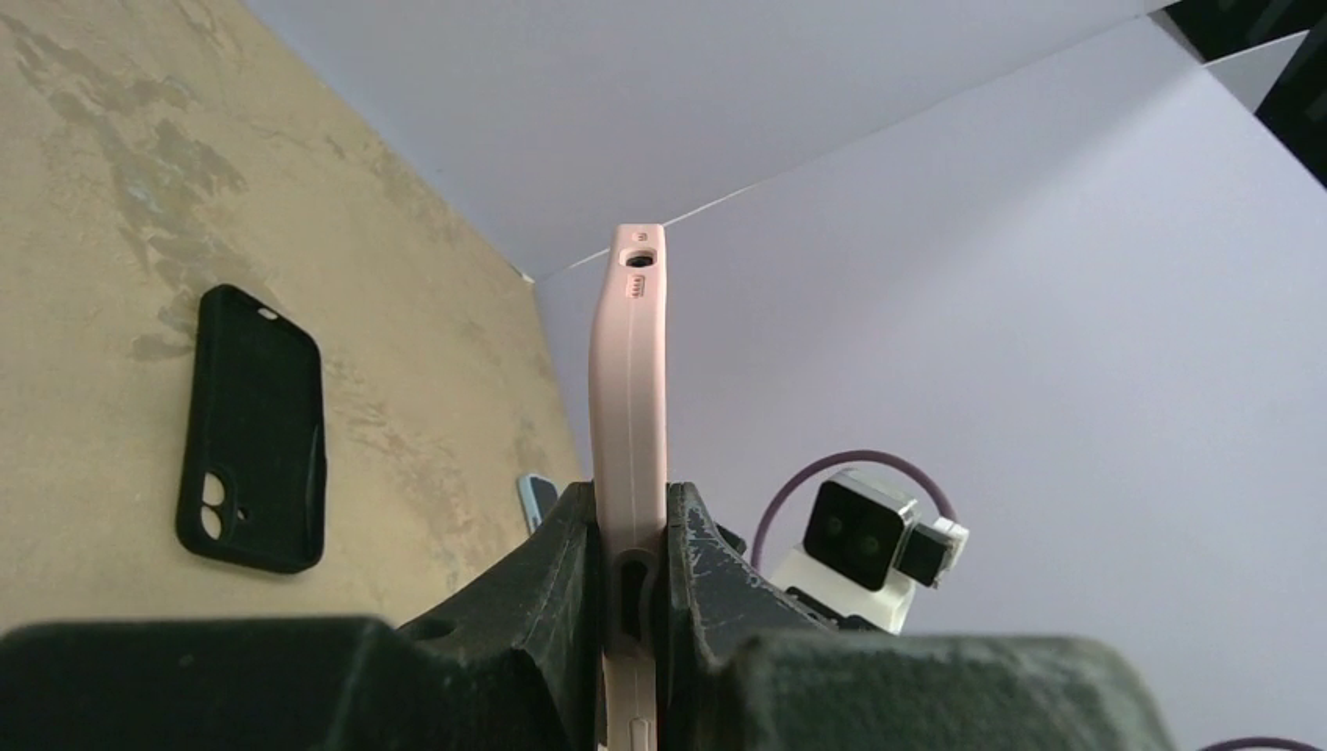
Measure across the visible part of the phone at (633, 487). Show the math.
Physical span ~ 1.2 cm
Opposite edges: (595, 487), (665, 487)
Apparent span = 665 - 595 = 70 px
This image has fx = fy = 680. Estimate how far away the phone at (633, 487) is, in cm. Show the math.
Depth = focal length * physical span / apparent span = 680 * 1.2 / 70 = 11.7 cm
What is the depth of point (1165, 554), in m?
0.691
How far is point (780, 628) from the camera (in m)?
0.074
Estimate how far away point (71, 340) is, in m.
0.274
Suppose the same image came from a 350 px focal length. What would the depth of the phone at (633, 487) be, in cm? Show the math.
Depth = focal length * physical span / apparent span = 350 * 1.2 / 70 = 6.0 cm
